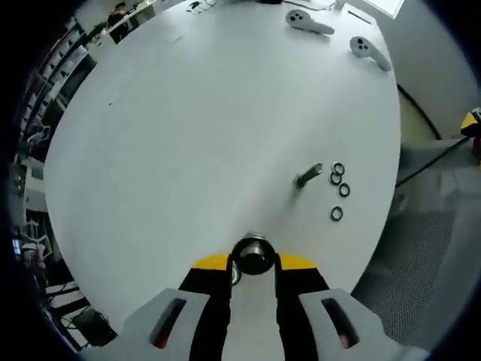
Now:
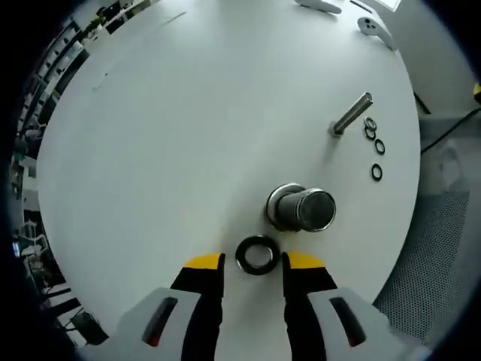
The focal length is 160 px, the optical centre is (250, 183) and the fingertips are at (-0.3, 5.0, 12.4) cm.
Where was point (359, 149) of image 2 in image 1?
[322, 195]
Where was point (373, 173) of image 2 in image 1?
[333, 215]
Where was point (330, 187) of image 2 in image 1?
[289, 229]
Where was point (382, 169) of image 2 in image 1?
[343, 210]
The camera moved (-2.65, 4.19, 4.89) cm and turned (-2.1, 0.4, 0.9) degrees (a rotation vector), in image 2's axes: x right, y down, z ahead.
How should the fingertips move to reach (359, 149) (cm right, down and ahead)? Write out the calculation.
Same point in image 1: (322, 195)
Lens distortion: too large to triangulate
Depth by eye ~ 13.5 cm
Right of the camera ~ 11.3 cm
Down from the camera ~ -3.5 cm
Offset = (right, down, depth) - fingertips = (11.3, -3.5, 13.5) - (-0.3, 5.0, 12.4) = (11.6, -8.5, 1.1) cm
Between the fingers? no
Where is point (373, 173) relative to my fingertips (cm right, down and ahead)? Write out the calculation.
Same point in image 1: (333, 215)
Lens distortion: too large to triangulate
Depth by eye ~ 13.1 cm
Right of the camera ~ 12.9 cm
Down from the camera ~ -1.1 cm
Offset = (right, down, depth) - fingertips = (12.9, -1.1, 13.1) - (-0.3, 5.0, 12.4) = (13.2, -6.1, 0.7) cm
Between the fingers? no
